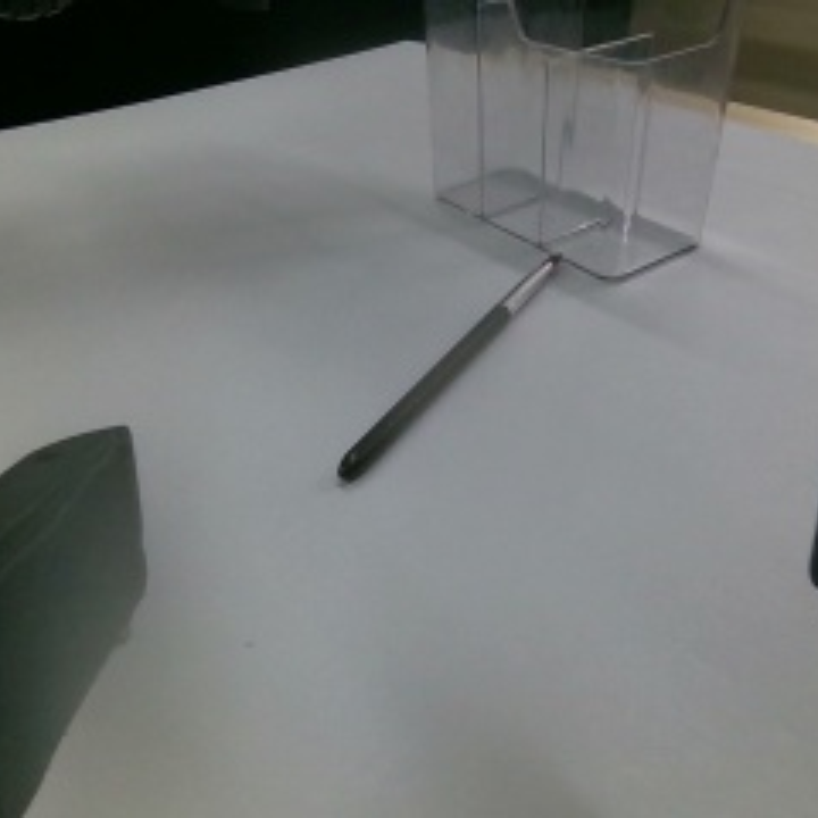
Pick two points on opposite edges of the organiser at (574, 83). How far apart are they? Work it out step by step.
True span ≈ 12.9 cm
Edge pixels: (434, 139), (717, 139)
Span in pixels = 717 - 434 = 283 px
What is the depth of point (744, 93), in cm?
146.9
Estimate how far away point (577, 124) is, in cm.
27.7
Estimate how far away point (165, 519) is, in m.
0.21
